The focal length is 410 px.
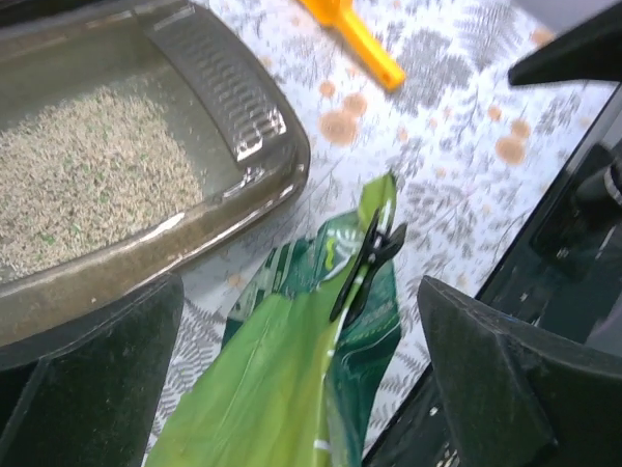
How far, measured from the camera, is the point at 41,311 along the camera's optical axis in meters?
0.269

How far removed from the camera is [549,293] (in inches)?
17.81

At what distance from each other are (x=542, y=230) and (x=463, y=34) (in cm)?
29.5

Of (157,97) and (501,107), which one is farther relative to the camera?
(501,107)

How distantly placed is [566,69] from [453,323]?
0.121m

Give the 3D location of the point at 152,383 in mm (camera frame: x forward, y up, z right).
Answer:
(122, -46, -48)

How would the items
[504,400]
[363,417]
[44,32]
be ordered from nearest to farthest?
[504,400] < [363,417] < [44,32]

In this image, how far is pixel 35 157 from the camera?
1.251ft

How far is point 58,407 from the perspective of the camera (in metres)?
0.076

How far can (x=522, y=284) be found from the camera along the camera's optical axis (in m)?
0.451

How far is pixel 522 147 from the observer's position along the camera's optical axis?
51.7 centimetres

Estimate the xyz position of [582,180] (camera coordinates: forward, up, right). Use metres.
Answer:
(0.507, 0.066, 0.338)

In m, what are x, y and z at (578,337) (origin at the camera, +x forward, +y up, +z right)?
(0.438, -0.113, 0.290)

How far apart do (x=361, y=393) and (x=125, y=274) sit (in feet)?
0.642

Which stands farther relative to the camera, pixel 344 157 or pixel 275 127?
pixel 344 157

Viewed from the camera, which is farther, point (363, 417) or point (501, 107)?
point (501, 107)

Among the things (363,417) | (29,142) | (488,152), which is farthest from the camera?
(488,152)

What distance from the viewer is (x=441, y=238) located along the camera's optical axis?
0.449m

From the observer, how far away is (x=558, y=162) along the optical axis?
0.520 meters

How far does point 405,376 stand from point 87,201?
340 mm

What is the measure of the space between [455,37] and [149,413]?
23.71 inches

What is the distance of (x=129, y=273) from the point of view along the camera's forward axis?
0.294 metres

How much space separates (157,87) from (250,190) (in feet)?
0.693
